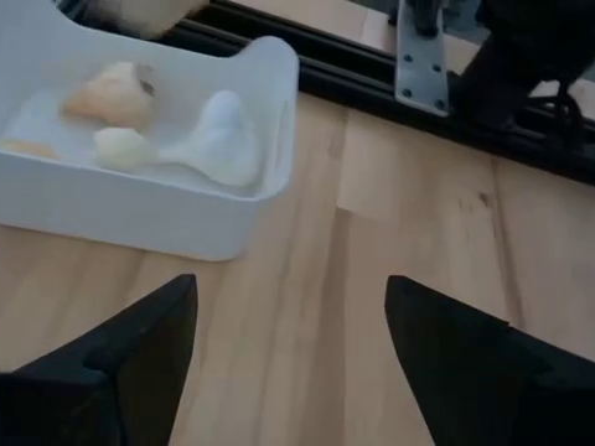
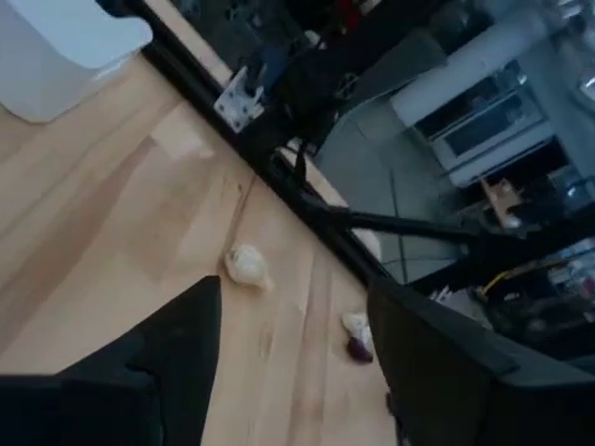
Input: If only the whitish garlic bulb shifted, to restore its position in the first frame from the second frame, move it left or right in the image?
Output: Left
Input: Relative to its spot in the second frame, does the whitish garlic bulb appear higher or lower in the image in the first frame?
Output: Higher
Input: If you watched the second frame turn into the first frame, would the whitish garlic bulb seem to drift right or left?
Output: Left
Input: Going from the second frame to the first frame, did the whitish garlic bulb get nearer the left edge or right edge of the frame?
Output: Left edge
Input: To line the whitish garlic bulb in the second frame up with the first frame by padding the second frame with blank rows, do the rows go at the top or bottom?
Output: Bottom
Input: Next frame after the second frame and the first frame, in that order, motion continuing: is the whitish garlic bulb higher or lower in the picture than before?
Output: Higher
